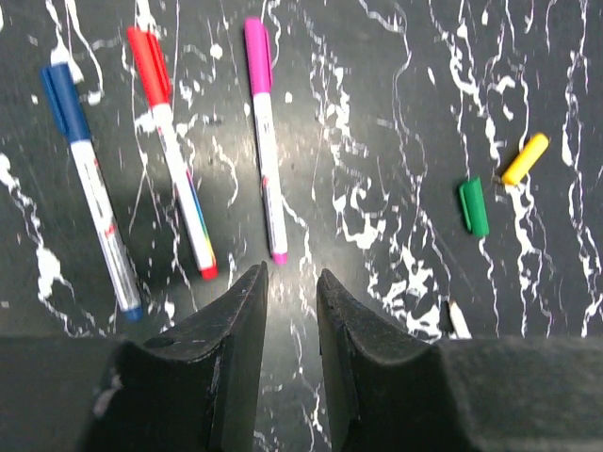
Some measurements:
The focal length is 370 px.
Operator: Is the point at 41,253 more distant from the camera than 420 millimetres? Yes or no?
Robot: no
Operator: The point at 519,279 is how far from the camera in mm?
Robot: 288 millimetres
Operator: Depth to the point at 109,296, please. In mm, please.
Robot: 210 millimetres
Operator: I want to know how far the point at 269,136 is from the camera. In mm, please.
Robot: 214 millimetres
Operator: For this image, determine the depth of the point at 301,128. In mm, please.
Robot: 229 millimetres
